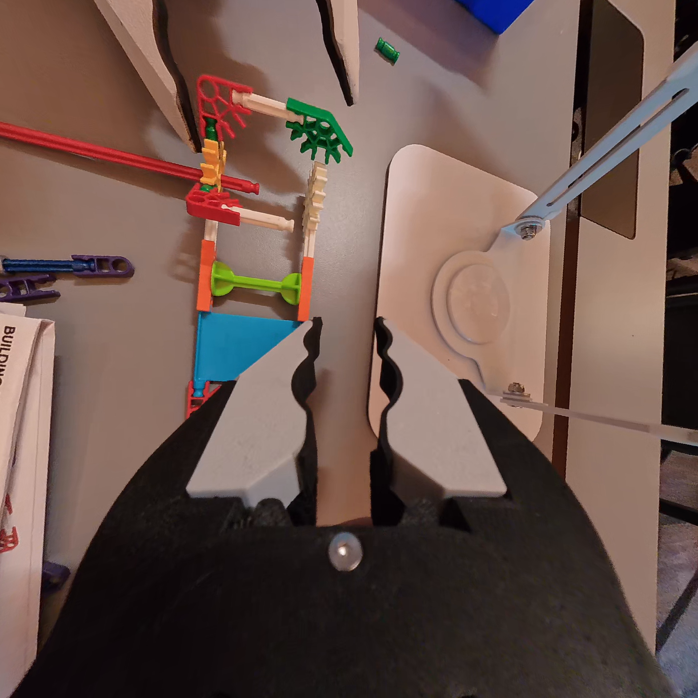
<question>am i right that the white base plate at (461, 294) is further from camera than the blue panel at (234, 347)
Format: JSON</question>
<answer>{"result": true}</answer>
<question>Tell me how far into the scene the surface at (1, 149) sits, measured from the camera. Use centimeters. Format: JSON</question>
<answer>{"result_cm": 13.9}</answer>
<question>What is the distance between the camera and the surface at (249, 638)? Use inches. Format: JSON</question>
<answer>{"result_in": 1.6}</answer>
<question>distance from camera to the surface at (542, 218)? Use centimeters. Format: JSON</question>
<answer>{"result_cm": 22.6}</answer>
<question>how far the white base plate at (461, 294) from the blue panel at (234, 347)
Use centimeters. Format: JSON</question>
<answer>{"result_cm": 16.5}</answer>
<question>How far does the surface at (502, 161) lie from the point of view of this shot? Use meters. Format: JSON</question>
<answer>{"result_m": 0.256}</answer>
